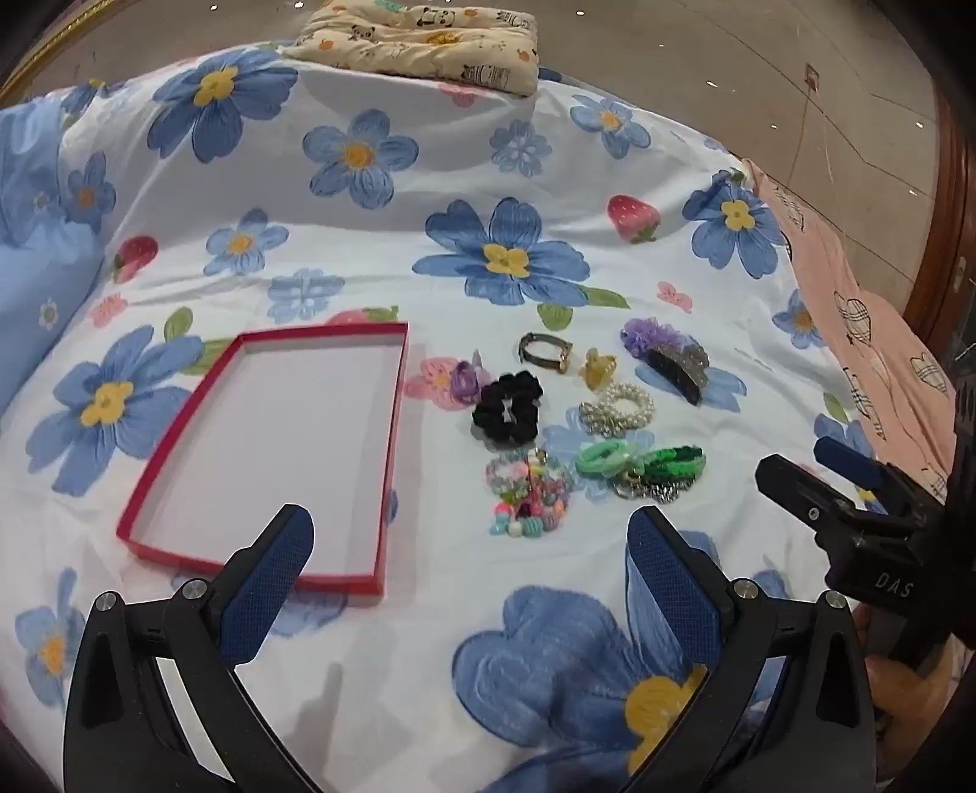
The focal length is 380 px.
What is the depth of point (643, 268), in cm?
61.4
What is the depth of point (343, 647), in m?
0.162
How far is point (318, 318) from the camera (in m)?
0.439
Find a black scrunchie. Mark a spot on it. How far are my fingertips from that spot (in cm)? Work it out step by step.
Where the fingertips would meet: at (469, 499), depth: about 13.1 cm
Black scrunchie: at (523, 389), depth: about 33.5 cm
Forward = object depth - fingertip depth = 33.5 - 13.1 = 20.4 cm
Right of the fingertips: about 4.8 cm
Down from the fingertips: about -4.6 cm
Straight-line distance = sqrt(forward^2 + right^2 + down^2) = sqrt(20.4^2 + 4.8^2 + (-4.6)^2) = 21.5 cm
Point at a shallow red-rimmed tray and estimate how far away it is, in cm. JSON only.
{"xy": [293, 414], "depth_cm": 32.0}
